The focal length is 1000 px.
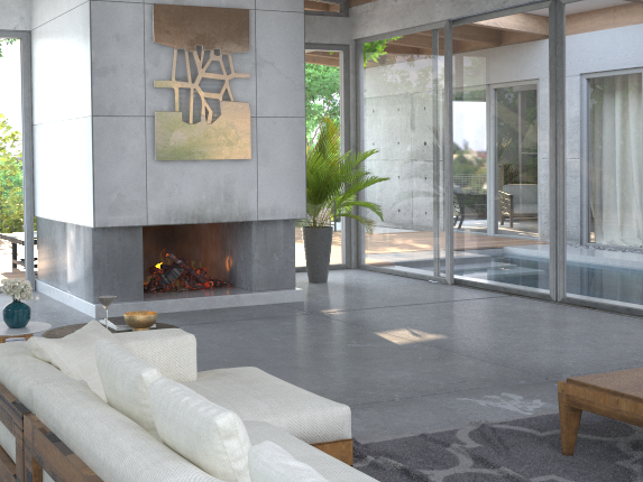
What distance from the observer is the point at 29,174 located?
32.9 feet

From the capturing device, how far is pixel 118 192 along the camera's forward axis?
27.4ft

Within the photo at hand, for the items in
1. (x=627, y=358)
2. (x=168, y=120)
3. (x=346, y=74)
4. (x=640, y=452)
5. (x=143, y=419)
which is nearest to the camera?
(x=143, y=419)

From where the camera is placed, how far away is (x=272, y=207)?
9.09m

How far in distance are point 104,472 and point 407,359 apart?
13.2ft

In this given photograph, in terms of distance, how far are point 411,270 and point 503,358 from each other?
174 inches

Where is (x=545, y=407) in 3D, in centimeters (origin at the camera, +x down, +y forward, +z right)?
(87, 541, 118)

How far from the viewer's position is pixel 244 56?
8850 mm

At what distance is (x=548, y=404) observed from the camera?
5478 mm

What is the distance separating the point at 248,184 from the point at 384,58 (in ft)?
10.3

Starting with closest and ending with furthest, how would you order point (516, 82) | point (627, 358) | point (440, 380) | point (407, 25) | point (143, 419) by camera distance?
point (143, 419) → point (440, 380) → point (627, 358) → point (516, 82) → point (407, 25)

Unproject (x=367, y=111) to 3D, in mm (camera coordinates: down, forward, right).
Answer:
(-1522, 11686, 536)

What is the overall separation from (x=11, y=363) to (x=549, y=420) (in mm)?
2651

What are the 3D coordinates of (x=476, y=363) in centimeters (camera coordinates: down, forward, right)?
(78, 652, 99)

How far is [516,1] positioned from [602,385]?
5695 mm

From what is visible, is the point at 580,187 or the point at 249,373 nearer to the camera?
the point at 249,373

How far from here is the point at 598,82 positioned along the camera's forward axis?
866 cm

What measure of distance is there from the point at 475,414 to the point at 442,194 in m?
5.46

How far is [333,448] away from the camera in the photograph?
14.0ft

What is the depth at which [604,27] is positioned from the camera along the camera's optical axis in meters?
8.57

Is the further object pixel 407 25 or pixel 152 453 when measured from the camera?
pixel 407 25

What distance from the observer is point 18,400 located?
12.4ft
